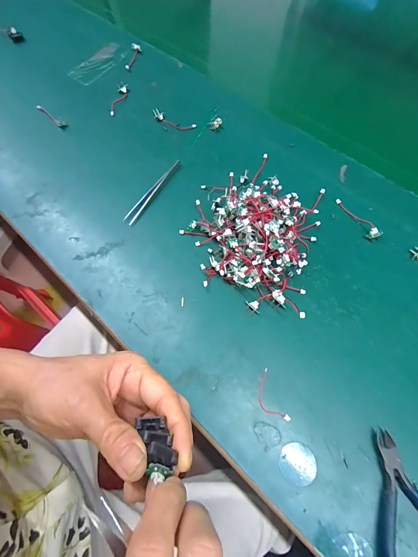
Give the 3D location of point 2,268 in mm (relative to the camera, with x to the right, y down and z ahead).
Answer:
(-810, -41, 1112)

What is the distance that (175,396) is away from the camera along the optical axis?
21.0cm

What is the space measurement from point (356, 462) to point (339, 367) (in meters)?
0.071

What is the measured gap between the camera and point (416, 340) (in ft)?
0.940

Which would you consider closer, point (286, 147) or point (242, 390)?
point (242, 390)

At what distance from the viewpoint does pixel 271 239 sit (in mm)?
291

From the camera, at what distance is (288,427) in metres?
0.252

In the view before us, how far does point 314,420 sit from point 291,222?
183mm

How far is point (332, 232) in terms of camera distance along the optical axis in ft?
1.074

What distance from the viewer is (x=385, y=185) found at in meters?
0.359

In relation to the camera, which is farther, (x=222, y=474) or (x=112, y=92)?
(x=222, y=474)

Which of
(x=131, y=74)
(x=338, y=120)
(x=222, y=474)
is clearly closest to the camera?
(x=338, y=120)

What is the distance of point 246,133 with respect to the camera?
1.265 ft

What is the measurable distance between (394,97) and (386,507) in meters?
0.497

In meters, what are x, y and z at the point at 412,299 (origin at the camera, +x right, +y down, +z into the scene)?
(0.205, 0.020, 0.305)

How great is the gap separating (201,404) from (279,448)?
0.071m

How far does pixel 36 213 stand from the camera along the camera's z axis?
0.337 m

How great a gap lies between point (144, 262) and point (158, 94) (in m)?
0.275

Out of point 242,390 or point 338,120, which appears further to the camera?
point 338,120

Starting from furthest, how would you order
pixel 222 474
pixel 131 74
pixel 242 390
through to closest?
1. pixel 222 474
2. pixel 131 74
3. pixel 242 390

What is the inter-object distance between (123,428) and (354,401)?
0.630ft

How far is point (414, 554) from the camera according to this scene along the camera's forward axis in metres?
0.225

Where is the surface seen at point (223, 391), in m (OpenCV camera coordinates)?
(0.012, 0.098, 0.262)
